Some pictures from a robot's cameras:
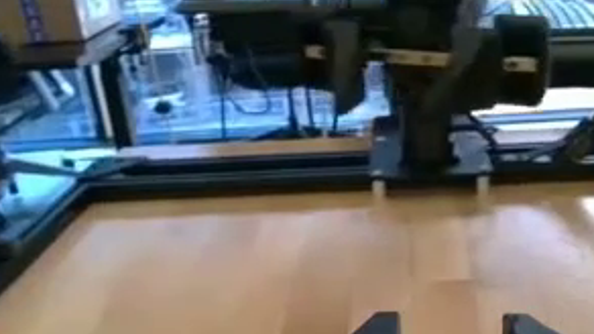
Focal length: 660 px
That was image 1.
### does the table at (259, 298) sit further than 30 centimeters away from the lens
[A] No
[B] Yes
B

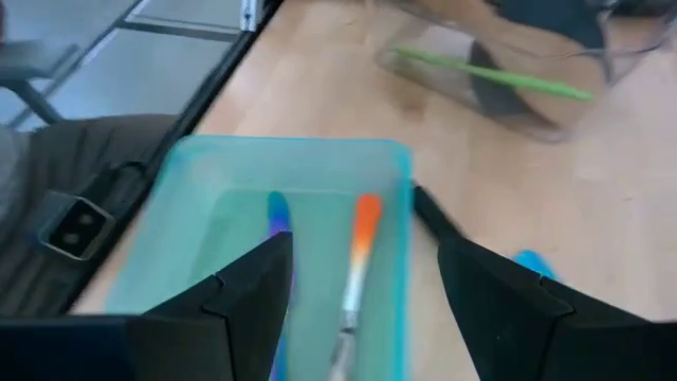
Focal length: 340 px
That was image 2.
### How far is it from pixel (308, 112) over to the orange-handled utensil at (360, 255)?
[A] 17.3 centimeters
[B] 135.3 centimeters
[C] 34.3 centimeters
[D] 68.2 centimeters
A

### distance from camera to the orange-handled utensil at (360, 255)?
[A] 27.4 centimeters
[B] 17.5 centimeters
A

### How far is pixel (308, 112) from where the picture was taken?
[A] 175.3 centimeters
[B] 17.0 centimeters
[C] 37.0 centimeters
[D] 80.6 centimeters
C

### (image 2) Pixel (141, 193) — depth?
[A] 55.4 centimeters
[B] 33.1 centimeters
B

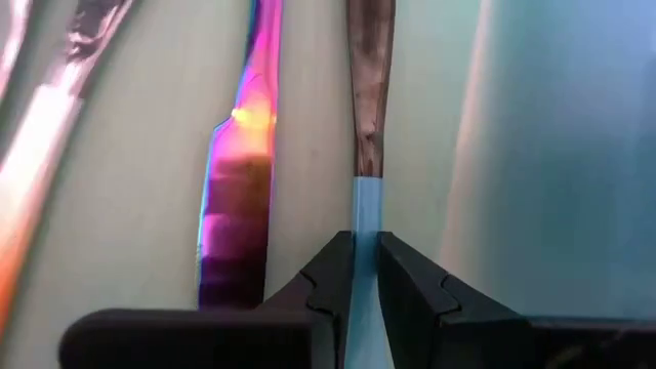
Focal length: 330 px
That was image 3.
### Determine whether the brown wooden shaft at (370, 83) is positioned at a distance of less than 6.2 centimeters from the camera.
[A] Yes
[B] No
B

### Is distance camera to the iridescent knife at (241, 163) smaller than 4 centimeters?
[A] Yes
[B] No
B

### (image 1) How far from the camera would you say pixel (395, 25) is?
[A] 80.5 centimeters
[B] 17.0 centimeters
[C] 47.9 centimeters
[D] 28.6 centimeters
C

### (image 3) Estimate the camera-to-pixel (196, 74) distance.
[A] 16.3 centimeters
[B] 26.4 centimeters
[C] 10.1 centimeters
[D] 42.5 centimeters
C

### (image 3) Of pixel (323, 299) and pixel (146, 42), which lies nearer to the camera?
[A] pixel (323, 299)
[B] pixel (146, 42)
A

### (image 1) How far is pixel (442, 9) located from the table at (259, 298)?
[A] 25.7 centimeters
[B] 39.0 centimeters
A

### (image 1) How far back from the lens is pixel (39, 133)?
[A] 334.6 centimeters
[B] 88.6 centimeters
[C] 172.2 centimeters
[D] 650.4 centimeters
A

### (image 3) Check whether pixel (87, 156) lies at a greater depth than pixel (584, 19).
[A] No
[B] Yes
A

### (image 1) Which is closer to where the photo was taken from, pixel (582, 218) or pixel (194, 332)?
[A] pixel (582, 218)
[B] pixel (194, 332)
B

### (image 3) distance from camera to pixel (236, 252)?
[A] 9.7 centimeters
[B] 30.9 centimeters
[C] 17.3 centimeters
A

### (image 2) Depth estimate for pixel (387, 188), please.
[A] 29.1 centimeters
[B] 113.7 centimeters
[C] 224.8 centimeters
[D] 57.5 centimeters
A

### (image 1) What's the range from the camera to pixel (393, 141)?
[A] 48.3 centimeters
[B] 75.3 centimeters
B

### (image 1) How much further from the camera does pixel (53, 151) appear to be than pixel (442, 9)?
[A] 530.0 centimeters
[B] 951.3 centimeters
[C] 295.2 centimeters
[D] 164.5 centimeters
C

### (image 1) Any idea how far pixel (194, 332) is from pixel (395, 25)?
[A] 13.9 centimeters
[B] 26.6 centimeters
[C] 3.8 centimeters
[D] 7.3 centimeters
B

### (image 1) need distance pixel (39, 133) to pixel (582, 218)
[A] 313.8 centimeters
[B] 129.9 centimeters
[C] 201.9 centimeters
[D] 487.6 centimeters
A

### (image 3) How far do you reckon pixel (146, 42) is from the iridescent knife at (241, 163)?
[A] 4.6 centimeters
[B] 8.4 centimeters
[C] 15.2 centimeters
A

